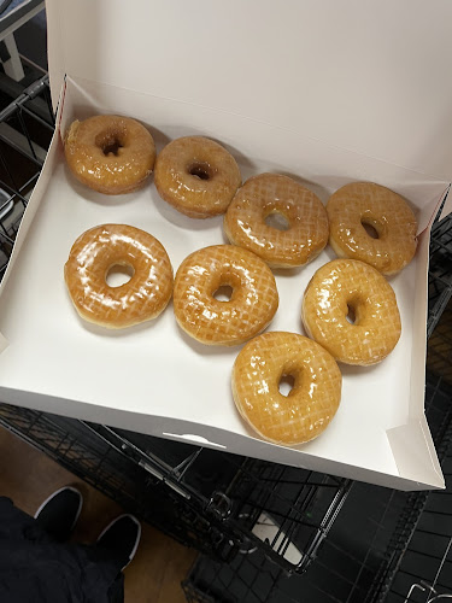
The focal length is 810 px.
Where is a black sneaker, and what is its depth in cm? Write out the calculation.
Location: (60, 513)
Edge pixels: (50, 534), (72, 487)
Apparent span = sqrt((72 - 50)^2 + (534 - 487)^2) = 52 px
True span: about 13.0 cm
Depth = focal length * true span / apparent span = 810 * 13.0 / 52 = 202.5 cm
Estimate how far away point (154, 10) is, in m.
1.437
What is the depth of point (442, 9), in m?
1.339
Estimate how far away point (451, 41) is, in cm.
137.4
